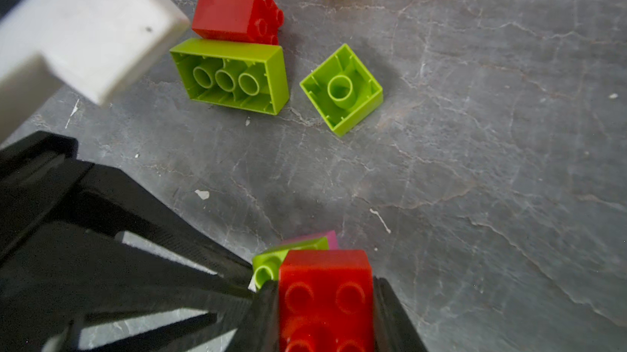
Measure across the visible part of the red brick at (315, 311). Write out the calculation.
True size: about 3.0 cm
Edge pixels: (279, 312), (373, 311)
Size in pixels = sqrt((373 - 279)^2 + (312 - 311)^2) = 94 px
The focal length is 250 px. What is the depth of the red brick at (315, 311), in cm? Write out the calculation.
Depth = focal length * true size / size in pixels = 250 * 3.0 / 94 = 8.0 cm
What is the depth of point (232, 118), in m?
0.173
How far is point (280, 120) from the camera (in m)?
0.163
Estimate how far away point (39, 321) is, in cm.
6.7
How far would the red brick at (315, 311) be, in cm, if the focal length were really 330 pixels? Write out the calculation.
Depth = focal length * true size / size in pixels = 330 * 3.0 / 94 = 10.5 cm
